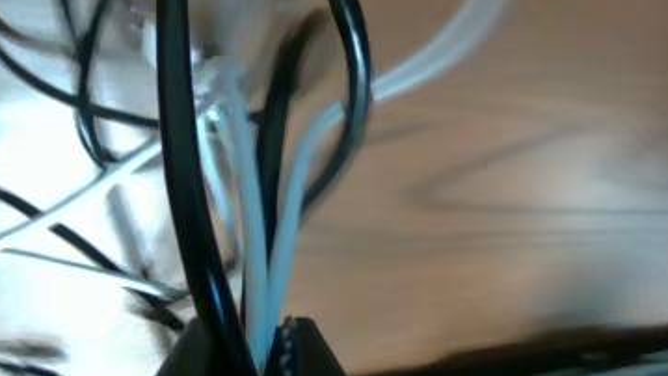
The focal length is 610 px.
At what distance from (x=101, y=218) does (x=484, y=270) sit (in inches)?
9.52

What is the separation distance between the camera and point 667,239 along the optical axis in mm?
451

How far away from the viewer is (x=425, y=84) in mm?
290

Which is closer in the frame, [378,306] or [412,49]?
[412,49]

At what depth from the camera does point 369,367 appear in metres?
0.42

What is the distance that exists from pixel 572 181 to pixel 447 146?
0.10 meters

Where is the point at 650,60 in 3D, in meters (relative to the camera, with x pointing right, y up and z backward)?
(0.164, 0.068, -0.335)

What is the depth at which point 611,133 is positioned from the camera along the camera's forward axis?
14.19 inches

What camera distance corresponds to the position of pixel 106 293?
0.985 ft

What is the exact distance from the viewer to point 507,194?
1.184 ft

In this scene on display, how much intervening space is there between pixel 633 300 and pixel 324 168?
0.31 metres

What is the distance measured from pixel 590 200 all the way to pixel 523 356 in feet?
0.50

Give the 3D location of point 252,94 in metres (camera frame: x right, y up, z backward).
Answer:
(-0.036, 0.041, -0.260)

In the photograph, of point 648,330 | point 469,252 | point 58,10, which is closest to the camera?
point 58,10

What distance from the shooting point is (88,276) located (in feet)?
0.95

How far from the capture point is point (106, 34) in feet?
0.72

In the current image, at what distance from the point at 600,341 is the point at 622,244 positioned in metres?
0.11

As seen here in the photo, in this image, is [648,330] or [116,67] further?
[648,330]

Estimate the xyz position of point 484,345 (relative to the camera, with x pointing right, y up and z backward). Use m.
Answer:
(0.104, -0.111, -0.457)

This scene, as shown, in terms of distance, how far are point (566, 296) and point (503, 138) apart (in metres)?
0.17

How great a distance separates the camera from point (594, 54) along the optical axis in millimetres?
318

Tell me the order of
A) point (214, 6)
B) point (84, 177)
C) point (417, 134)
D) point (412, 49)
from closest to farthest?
1. point (214, 6)
2. point (84, 177)
3. point (412, 49)
4. point (417, 134)

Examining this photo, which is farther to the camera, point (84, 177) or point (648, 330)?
point (648, 330)
